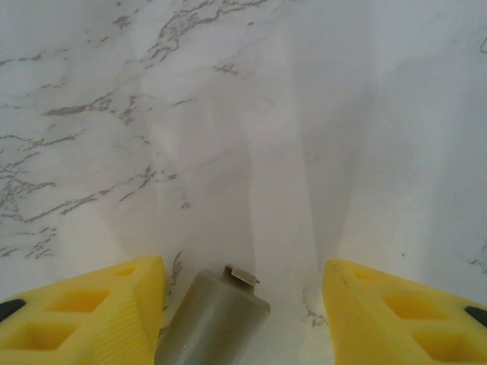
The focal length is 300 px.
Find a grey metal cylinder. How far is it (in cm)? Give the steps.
Location: (221, 313)
Opposite edges: (179, 305), (247, 344)
Apparent span = √((247 − 179)² + (344 − 305)²) = 78 px
Actual span ≈ 2.2 cm
Depth = focal length × actual span / apparent span = 300 × 2.2 / 78 = 8.5 cm
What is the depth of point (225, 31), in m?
0.093
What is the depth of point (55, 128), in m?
0.093
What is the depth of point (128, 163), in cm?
9.3
